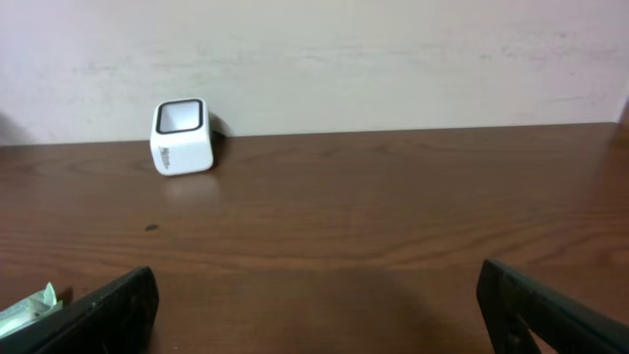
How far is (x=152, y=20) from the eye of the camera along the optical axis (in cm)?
51.2

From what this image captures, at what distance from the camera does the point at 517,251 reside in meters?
0.32

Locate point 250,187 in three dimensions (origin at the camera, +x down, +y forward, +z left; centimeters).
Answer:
(1.7, 45.6, 8.8)

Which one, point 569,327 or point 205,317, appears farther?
point 205,317

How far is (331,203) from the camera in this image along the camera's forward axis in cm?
41.4

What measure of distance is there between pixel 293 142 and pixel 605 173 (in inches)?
18.37

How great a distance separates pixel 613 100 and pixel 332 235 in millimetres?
579

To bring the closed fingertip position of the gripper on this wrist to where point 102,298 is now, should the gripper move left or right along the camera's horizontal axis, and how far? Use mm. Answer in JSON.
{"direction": "left", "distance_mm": 48}

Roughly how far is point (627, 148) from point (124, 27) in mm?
825

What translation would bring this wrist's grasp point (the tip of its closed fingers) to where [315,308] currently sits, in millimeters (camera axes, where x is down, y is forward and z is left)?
(82, 185, -4)

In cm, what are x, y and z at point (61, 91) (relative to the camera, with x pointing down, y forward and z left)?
(-15.4, 57.9, 45.9)

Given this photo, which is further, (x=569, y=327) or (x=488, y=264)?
(x=488, y=264)

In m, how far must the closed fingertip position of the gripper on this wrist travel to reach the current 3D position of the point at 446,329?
0.21

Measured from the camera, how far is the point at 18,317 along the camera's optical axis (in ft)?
0.84

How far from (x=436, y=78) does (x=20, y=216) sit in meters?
0.66

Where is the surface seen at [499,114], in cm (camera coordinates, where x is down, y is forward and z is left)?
(-11.1, 57.6, -34.2)

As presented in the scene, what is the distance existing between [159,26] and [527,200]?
1.962 feet

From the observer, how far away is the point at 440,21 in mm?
498

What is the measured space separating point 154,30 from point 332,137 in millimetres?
347

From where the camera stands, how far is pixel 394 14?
49.6 centimetres

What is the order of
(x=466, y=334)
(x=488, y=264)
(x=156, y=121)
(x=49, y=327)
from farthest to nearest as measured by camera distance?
1. (x=156, y=121)
2. (x=466, y=334)
3. (x=488, y=264)
4. (x=49, y=327)

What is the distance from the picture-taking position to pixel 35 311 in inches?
10.45

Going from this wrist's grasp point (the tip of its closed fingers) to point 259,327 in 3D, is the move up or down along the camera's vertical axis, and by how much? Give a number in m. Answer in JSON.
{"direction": "down", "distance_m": 0.093}

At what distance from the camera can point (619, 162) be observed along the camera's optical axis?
1.508 ft

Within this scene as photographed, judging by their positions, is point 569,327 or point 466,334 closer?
point 569,327

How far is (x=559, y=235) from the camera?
340 millimetres

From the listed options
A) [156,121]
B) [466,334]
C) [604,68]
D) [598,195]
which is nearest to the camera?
[466,334]
